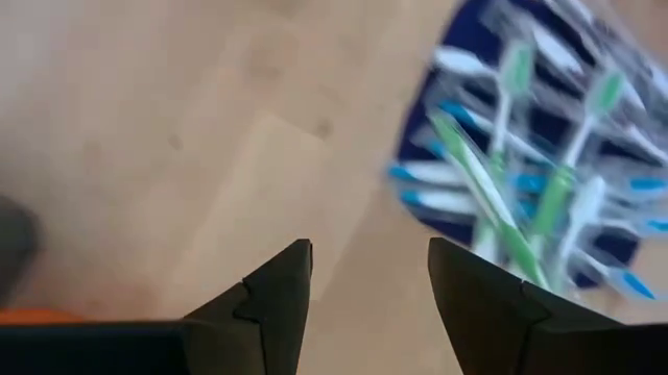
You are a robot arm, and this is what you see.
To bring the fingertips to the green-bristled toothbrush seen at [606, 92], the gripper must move 188 mm to the right, 40 mm up and 160 mm forward.
